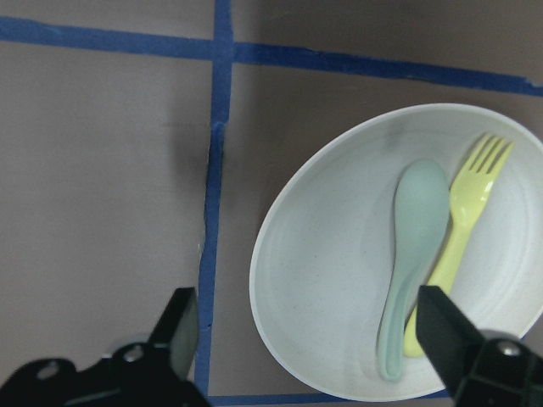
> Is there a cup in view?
No, there isn't one.
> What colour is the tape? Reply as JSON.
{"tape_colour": "blue"}
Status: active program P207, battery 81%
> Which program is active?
The active program is P207.
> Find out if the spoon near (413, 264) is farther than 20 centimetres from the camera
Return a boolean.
true
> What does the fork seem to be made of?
The fork seems to be made of plastic.
